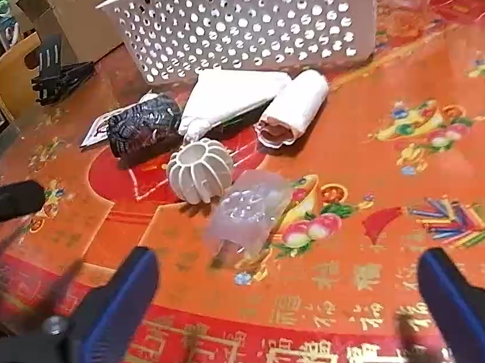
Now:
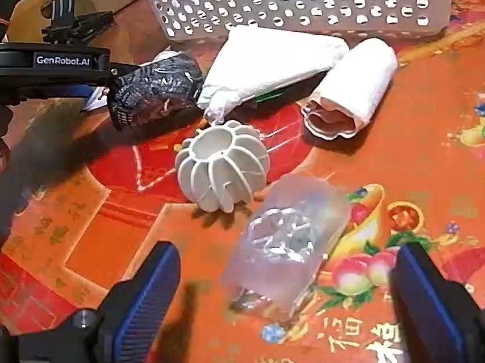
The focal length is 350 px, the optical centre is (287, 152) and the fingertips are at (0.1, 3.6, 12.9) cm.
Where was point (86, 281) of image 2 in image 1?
[100, 268]
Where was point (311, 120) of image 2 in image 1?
[262, 135]
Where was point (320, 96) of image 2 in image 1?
[266, 116]
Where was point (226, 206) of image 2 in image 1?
[205, 198]
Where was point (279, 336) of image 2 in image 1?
[247, 279]
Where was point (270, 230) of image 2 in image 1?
[235, 206]
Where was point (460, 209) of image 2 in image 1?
[375, 184]
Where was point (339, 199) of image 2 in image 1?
[284, 187]
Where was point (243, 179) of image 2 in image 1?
[216, 177]
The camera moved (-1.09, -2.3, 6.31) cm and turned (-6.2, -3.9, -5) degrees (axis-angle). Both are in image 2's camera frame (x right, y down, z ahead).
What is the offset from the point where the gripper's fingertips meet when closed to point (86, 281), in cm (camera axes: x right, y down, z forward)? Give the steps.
Same point in image 1: (100, 268)
Lens distortion: too large to triangulate
Depth by eye ≈ 15.1 cm
Right of the camera ≈ -10.5 cm
Down from the camera ≈ 6.7 cm
From the fingertips = (right, down, depth) − fingertips = (-10.5, 6.7, 15.1) − (0.1, 3.6, 12.9) = (-10.6, 3.1, 2.2) cm
Would the fingertips close on that exact spot? no
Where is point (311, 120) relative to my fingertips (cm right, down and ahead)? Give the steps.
Same point in image 1: (262, 135)
Lens distortion: small
Without the rotation = (262, 135) rotated by (6.2, 3.9, 5) degrees = (289, 96)
Shift in y = 96 − 120 = -24 px
Pixels from centre = 96 − 152 = -56 px
Depth = (focal length × move down − pixels from centre × move ahead) ÷ shift = (350 × (-2.3) − (-56) × 6.31) ÷ (-24) = (-805 − (-353.36)) ÷ (-24) = -451.64 ÷ (-24) = 18.8 cm
Right of the camera = (x − centre x) × depth ÷ focal length = (311 − 287) × 18.8 ÷ 350 = 1.3 cm
Down from the camera = (y − centre y) × depth ÷ focal length = (120 − 152) × 18.8 ÷ 350 = -1.7 cm
From the fingertips = (right, down, depth) − fingertips = (1.3, -1.7, 18.8) − (0.1, 3.6, 12.9) = (1.2, -5.3, 5.9) cm
Would the fingertips close on that exact spot? no
